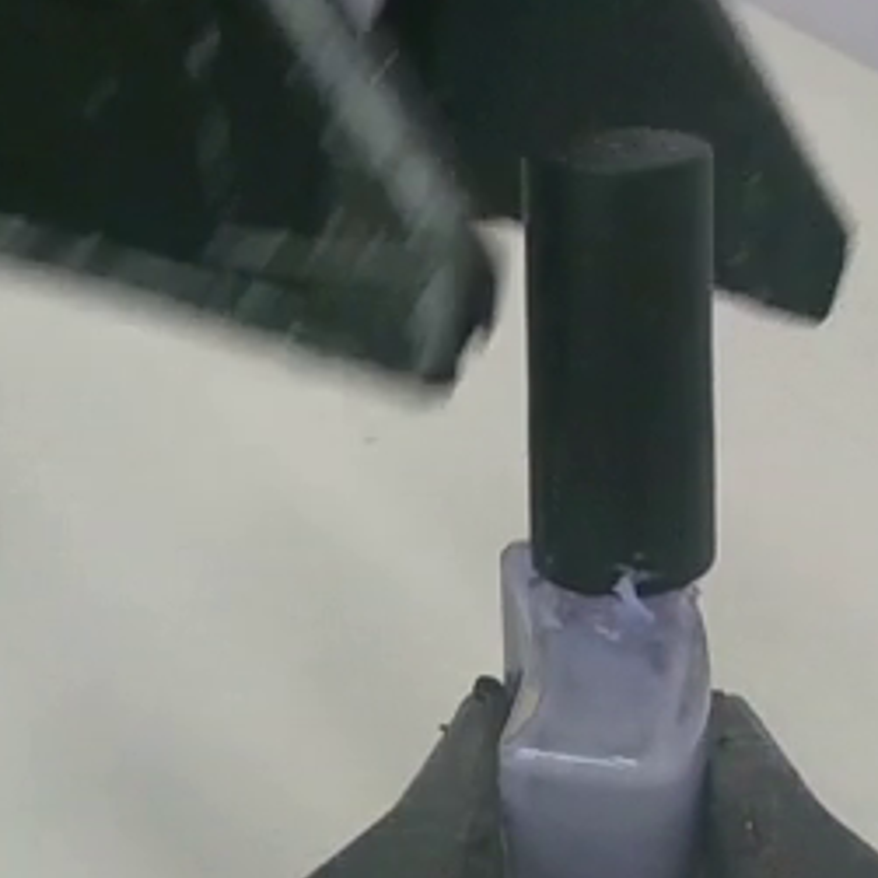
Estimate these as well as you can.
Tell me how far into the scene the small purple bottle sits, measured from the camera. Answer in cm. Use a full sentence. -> The distance from the camera to the small purple bottle is 11.4 cm.
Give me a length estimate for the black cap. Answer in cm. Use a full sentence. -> Taking its longest dimension, the black cap measures about 3.6 cm.
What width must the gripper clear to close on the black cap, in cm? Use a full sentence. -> The black cap is approximately 1.5 cm in width.
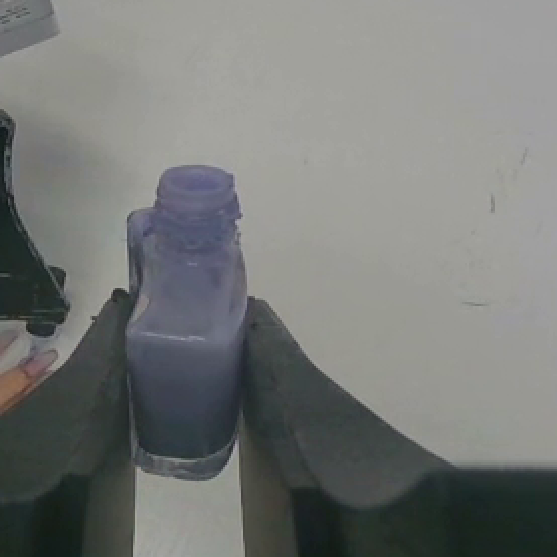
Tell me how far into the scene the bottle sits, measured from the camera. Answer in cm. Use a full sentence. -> The distance from the camera to the bottle is 11.8 cm.
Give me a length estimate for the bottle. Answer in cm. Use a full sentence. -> Taking its longest dimension, the bottle measures about 5.2 cm.
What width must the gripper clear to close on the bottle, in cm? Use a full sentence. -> The bottle is approximately 1.8 cm in width.
